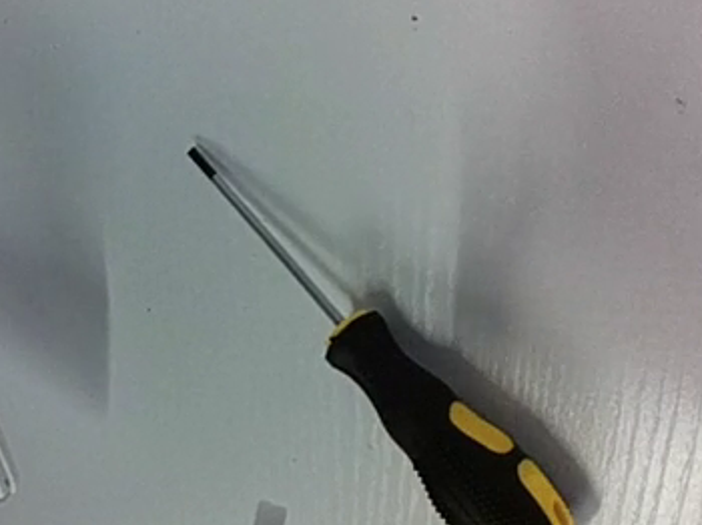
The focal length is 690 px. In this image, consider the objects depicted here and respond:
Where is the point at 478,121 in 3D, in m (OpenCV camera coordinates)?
(0.031, -0.033, 0.161)

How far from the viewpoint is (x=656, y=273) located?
0.145 meters

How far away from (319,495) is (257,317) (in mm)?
59

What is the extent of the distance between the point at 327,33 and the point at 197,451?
5.82 inches

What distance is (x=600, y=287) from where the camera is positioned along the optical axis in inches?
6.00

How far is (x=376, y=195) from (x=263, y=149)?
0.039 meters

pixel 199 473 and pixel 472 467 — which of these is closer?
pixel 472 467

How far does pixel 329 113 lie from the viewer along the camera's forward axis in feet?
0.596

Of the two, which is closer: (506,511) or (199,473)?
(506,511)

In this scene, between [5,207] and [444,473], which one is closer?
[444,473]

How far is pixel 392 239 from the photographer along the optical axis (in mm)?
179

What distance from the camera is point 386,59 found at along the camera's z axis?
6.71 inches

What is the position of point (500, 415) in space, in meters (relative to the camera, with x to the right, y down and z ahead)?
(0.039, 0.039, 0.170)

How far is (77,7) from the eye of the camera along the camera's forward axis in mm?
228

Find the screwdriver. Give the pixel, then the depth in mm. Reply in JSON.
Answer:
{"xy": [394, 375], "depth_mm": 169}

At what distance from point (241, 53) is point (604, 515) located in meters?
0.160

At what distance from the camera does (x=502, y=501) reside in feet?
0.494

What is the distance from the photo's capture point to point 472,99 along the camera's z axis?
161 mm
